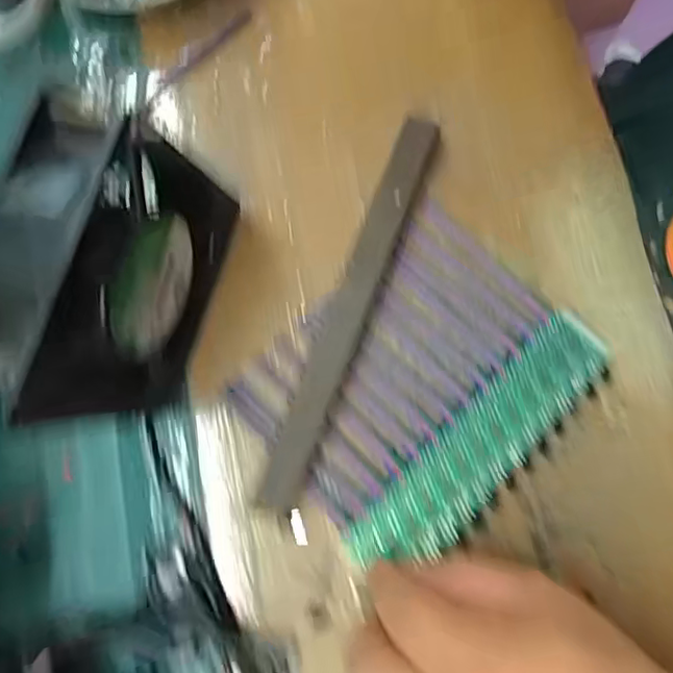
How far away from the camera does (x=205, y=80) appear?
343mm

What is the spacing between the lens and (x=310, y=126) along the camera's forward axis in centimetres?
33.3

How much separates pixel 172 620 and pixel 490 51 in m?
0.342

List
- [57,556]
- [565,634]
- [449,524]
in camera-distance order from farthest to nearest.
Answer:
[57,556]
[449,524]
[565,634]

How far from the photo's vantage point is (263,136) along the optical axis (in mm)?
334

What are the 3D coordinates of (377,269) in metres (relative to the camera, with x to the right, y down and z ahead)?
(0.023, -0.037, 0.312)

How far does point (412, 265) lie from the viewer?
31.7 centimetres

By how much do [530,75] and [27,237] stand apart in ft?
0.908

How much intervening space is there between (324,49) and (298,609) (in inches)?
11.90

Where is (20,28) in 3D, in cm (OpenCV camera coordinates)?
(-19.0, -18.9, 35.9)

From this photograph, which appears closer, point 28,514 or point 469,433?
point 469,433

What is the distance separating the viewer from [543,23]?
12.97 inches

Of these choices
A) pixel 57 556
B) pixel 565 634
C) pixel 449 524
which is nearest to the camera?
pixel 565 634

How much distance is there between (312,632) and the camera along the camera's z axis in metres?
0.302

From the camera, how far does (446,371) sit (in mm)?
306

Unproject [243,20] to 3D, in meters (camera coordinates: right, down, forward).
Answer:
(-0.056, -0.194, 0.346)

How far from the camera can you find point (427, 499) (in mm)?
298

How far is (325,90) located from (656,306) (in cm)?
22.3

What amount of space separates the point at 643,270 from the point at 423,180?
0.423 ft

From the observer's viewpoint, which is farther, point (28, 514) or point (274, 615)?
point (28, 514)

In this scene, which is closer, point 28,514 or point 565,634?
point 565,634

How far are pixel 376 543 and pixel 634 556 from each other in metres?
0.125

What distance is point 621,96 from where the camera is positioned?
0.365 meters
